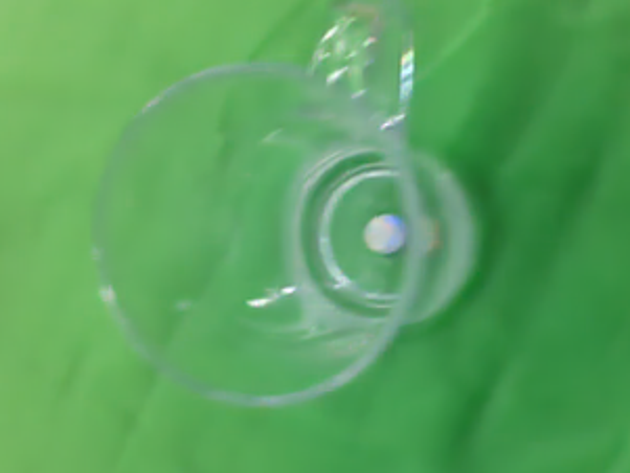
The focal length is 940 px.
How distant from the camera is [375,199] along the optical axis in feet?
1.233

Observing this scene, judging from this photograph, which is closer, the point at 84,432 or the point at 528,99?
the point at 528,99

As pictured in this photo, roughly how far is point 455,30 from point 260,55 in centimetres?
8.1

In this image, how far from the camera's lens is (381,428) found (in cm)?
37.6

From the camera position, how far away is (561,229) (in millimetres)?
352

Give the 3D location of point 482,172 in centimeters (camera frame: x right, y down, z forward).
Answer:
(6.5, -2.5, 36.2)

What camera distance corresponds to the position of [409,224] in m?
0.370

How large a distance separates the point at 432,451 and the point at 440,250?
80 millimetres

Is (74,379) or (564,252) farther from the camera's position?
(74,379)

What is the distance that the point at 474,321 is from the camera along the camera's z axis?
36.3cm

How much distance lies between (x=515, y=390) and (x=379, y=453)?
6.1cm

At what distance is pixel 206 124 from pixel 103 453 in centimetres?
16.7

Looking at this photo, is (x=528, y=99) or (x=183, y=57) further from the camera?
(x=183, y=57)

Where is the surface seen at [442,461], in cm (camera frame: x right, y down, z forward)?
(5.0, 8.9, 36.8)

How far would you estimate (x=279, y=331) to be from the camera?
1.277 feet

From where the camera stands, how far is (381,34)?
0.293 m

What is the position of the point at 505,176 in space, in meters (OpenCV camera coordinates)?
(0.073, -0.023, 0.359)

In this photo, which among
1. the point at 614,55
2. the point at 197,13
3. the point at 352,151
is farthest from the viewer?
the point at 197,13

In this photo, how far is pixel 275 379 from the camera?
0.389 metres

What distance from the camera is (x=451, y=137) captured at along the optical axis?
1.200 ft

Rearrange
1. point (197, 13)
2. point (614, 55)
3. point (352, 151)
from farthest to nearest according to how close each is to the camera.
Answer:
point (197, 13) → point (352, 151) → point (614, 55)

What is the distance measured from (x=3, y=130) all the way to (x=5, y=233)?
4.4 cm

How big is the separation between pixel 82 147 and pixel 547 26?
201 millimetres
